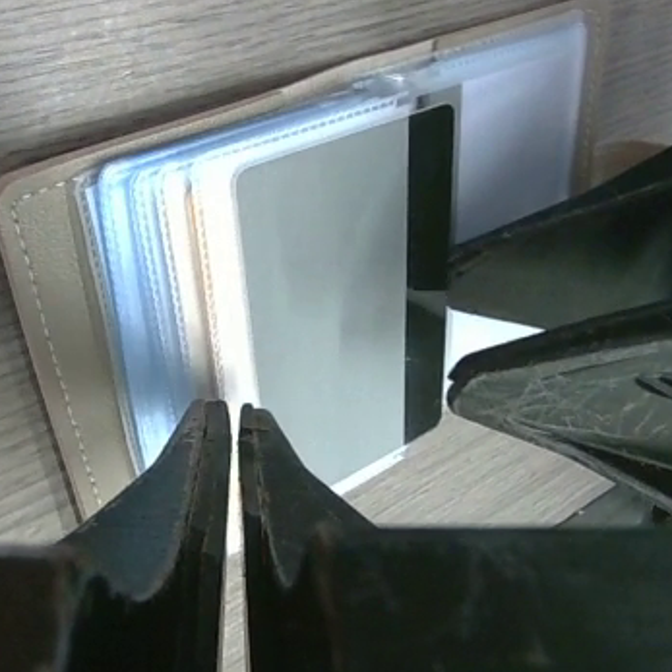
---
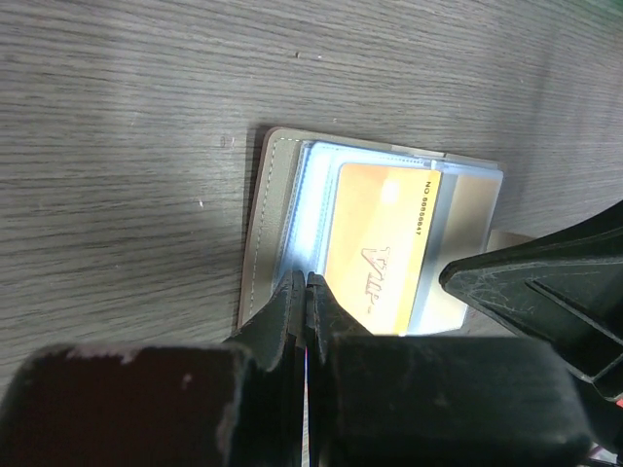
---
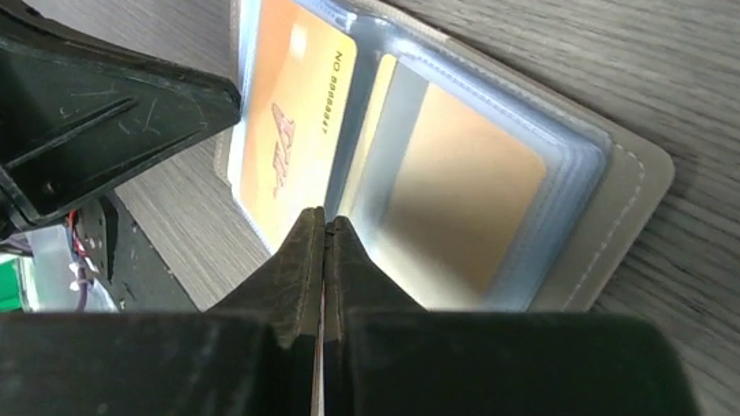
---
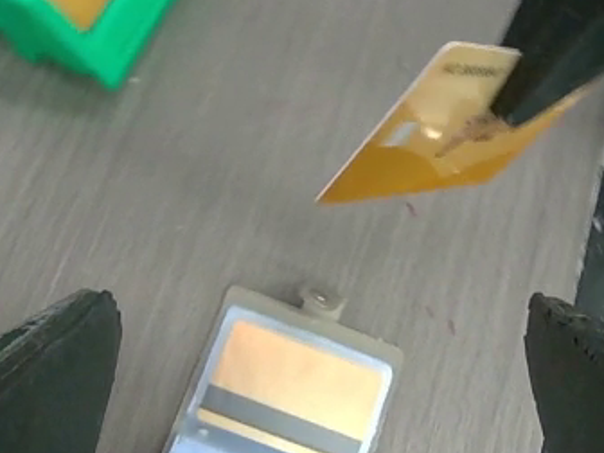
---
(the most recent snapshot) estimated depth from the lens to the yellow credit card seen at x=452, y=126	17.6 cm
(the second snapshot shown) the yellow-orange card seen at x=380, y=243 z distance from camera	16.5 cm
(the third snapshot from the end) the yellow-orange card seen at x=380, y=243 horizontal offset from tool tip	right: 3.3 cm
